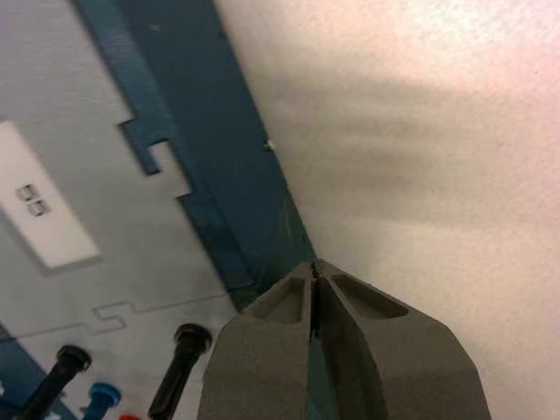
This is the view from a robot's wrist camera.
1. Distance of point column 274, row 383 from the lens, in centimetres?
7.0 cm
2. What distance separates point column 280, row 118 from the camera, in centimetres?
19.1 cm
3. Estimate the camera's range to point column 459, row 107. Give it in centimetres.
17.4 cm
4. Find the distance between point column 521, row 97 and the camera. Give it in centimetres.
16.8 cm
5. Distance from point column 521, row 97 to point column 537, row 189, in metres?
0.049 m
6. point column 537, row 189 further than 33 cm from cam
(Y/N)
N
